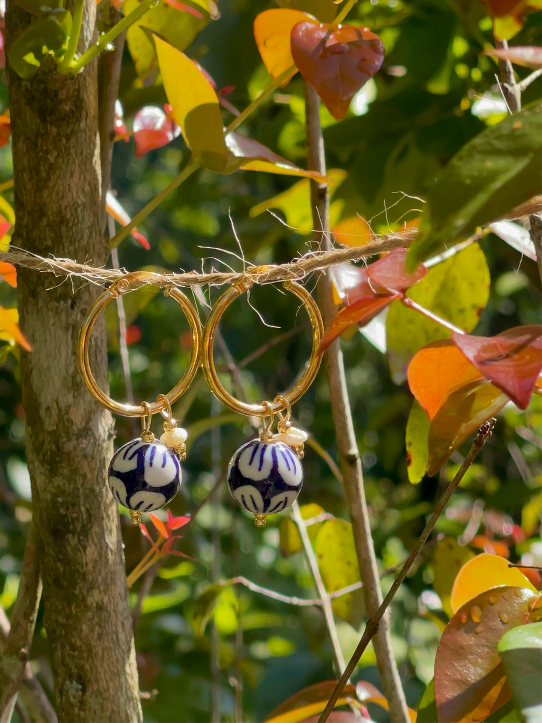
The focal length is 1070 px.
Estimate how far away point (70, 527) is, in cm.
20.4
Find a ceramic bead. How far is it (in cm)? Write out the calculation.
Position in the image: (144, 475)
Endpoints: (109, 481), (180, 469)
Size in pixels = sqrt((180 - 109)^2 + (481 - 469)^2) = 72 px
Physical size: about 1.4 cm
Depth = focal length * physical size / size in pixels = 1070 * 1.4 / 72 = 20.8 cm
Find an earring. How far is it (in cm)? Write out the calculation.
Position in the image: (268, 451)
Endpoints: (248, 277), (264, 525)
Size in pixels = sqrt((264 - 248)^2 + (525 - 277)^2) = 249 px
Physical size: about 4.8 cm
Depth = focal length * physical size / size in pixels = 1070 * 4.8 / 249 = 20.6 cm
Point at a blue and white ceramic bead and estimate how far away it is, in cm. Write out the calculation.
Position in the image: (264, 477)
Endpoints: (260, 526), (269, 441)
Size in pixels = sqrt((269 - 260)^2 + (526 - 441)^2) = 85 px
Physical size: about 1.6 cm
Depth = focal length * physical size / size in pixels = 1070 * 1.6 / 85 = 20.1 cm
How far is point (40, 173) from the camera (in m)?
0.200
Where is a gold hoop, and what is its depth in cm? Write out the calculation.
Position in the image: (306, 373)
Endpoints: (234, 410), (290, 282)
Size in pixels = sqrt((290 - 234)^2 + (410 - 282)^2) = 140 px
Physical size: about 2.7 cm
Depth = focal length * physical size / size in pixels = 1070 * 2.7 / 140 = 20.6 cm
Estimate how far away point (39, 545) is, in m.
0.209
